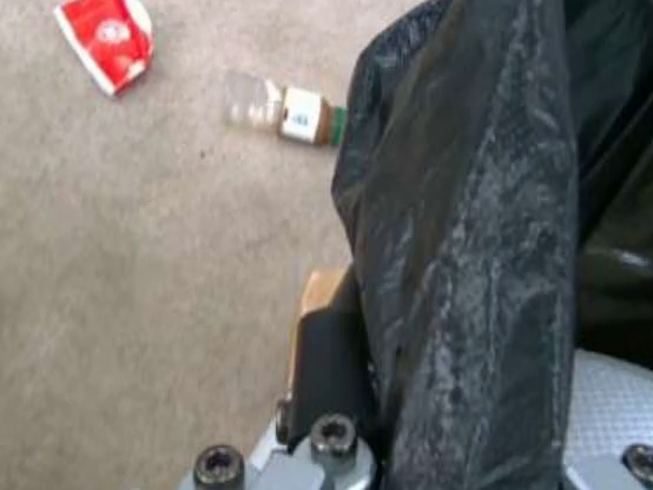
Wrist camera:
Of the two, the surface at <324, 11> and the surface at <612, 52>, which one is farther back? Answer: surface at <324, 11>
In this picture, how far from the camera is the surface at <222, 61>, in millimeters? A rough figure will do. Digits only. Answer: 887
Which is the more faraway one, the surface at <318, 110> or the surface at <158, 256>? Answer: surface at <318, 110>
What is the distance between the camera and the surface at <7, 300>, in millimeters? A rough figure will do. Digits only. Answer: 572
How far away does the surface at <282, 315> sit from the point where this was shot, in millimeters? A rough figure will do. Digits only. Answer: 631
